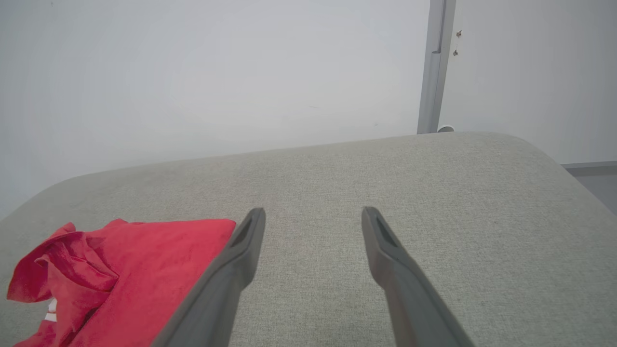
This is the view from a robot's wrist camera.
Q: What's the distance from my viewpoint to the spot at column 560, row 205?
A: That's 25.5 cm.
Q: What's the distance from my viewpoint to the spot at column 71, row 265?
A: That's 21.5 cm.
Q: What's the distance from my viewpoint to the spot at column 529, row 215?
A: That's 25.1 cm.
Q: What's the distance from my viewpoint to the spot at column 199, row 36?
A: That's 52.9 cm.
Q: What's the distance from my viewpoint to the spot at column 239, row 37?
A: That's 52.9 cm.
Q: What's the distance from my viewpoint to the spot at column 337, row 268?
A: That's 23.9 cm.
